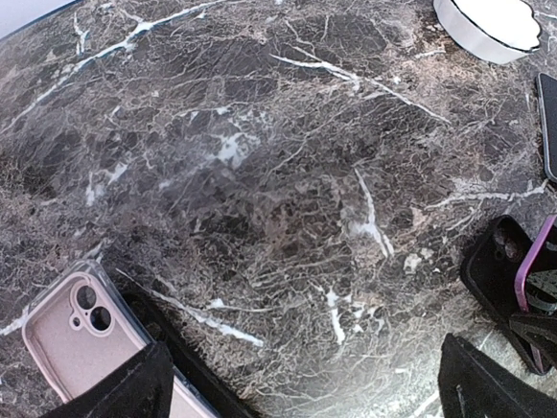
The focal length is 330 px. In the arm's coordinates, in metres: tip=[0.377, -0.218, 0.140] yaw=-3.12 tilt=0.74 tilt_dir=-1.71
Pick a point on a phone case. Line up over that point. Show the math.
Phone case: pixel (81, 331)
Where the gripper would land: (279, 325)
Gap right in the picture ≈ -0.132 m
Gap up in the picture ≈ -0.011 m
Picture right, in the arm's axes = (cos(yaw), sin(yaw)) = (cos(-3.12), sin(-3.12)) = (-1.000, -0.022)
Picture up, in the arm's axes = (-sin(yaw), cos(yaw)) = (0.022, -1.000)
Move = gap right × picture right + gap up × picture up = -0.132 × (-1.000, -0.022) + (-0.011) × (0.022, -1.000) = (0.132, 0.014) m
Target = tip + move = (0.377, -0.218) + (0.132, 0.014) = (0.509, -0.204) m
Distance to move = √(0.132² + 0.014²) = 0.133 m
Already lined up (within 0.02 m)? 0.133 ≥ 0.02, so no
